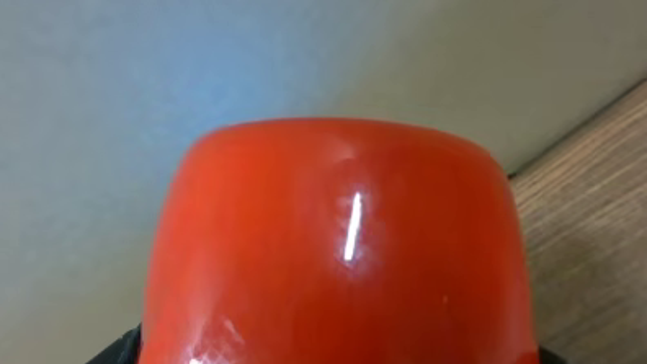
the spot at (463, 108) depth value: 224 millimeters
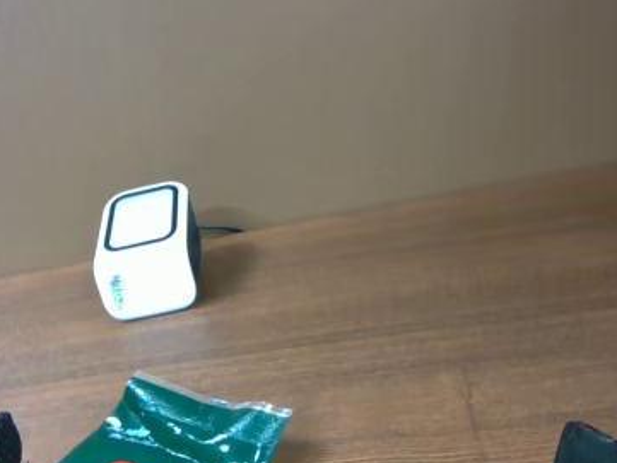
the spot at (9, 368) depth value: 477 millimeters
